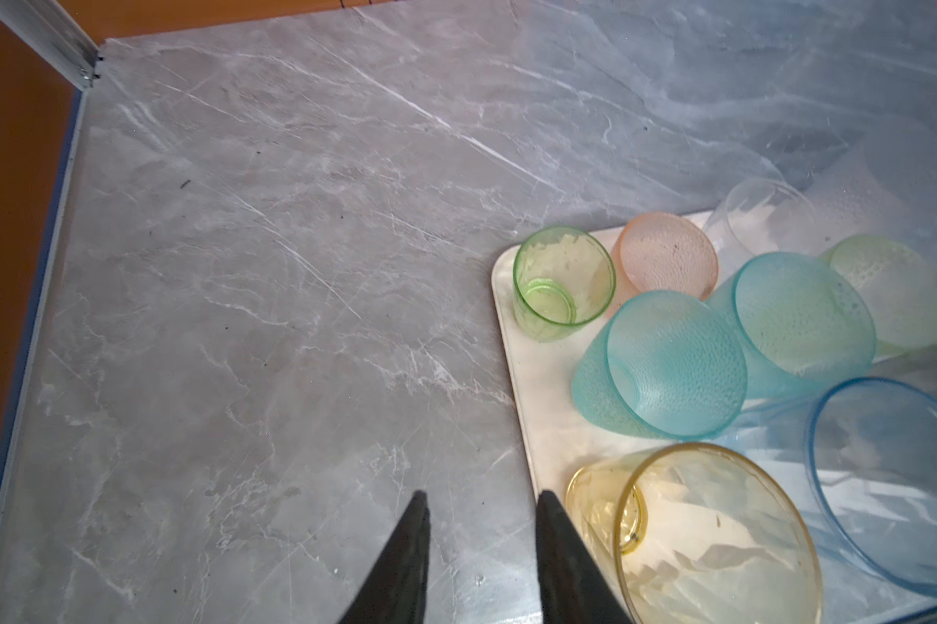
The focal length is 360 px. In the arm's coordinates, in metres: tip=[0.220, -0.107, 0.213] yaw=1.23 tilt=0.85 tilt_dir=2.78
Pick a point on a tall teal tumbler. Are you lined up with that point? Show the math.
Tall teal tumbler: pixel (797, 312)
Where the gripper would land if lowered straight down: (474, 479)
Gap right in the image ≈ 0.189 m
Gap up in the image ≈ 0.086 m
Image right, in the arm's axes = (cos(yaw), sin(yaw)) = (cos(1.23), sin(1.23)) = (0.334, 0.942)
Image up, in the arm's axes = (-sin(yaw), cos(yaw)) = (-0.942, 0.334)
Move = gap right × image right + gap up × image up = 0.189 × (0.334, 0.942) + 0.086 × (-0.942, 0.334) = (-0.018, 0.207) m
Goal = tip + move = (0.220, -0.107) + (-0.018, 0.207) = (0.202, 0.100) m
Distance to move = √((-0.018)² + 0.207²) = 0.208 m
Lined up (within 0.02 m)? 0.208 ≥ 0.02, so no
